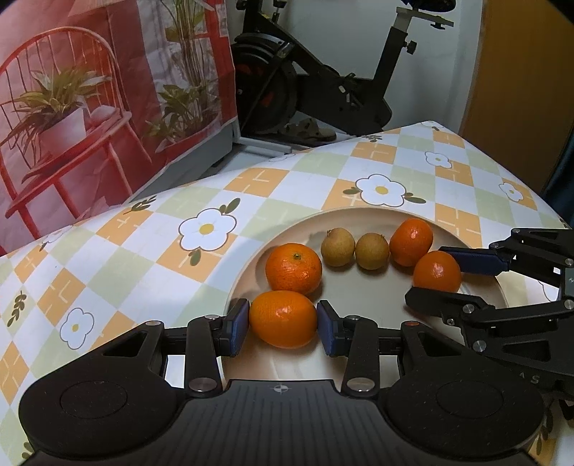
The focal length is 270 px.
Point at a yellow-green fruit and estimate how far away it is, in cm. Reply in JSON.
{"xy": [337, 246], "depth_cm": 18.7}
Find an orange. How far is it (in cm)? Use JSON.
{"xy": [282, 317], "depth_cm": 14.3}
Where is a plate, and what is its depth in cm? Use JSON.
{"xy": [353, 290], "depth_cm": 18.5}
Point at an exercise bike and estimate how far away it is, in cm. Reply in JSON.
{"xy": [269, 89], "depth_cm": 101.5}
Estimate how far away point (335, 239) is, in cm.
18.8
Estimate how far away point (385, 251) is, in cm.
18.2
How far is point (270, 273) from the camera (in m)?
0.172
